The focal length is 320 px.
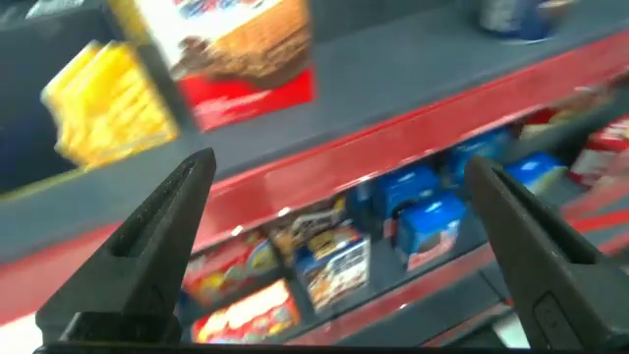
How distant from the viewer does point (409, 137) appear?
0.874 feet

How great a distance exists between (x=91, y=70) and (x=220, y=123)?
9.0 cm

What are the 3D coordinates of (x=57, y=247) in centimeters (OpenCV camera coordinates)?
(-16.4, 4.2, 20.8)

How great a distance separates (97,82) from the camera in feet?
0.680

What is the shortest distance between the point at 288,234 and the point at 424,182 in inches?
9.78

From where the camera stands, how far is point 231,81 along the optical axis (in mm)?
239

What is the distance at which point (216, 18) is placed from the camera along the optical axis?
0.205m

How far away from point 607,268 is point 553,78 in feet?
0.983

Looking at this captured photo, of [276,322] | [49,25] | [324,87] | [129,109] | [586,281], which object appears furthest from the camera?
[276,322]

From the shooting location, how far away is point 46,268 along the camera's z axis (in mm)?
208

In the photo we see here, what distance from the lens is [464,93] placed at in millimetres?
271

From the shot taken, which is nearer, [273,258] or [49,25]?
[49,25]

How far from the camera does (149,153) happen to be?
25.3 cm

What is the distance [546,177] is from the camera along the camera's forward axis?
583 millimetres

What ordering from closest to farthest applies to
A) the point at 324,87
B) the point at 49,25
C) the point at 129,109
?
the point at 49,25 → the point at 129,109 → the point at 324,87

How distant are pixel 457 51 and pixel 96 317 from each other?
0.338 m

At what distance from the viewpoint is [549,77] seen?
303 millimetres

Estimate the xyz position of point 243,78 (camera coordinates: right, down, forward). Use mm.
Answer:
(-53, -76, 240)

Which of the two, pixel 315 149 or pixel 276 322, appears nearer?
pixel 315 149

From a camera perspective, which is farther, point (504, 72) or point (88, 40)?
point (504, 72)

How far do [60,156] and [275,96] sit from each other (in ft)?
0.525

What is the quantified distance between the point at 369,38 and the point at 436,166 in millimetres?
327

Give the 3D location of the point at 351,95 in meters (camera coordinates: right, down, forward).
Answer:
(0.031, -0.073, 0.278)
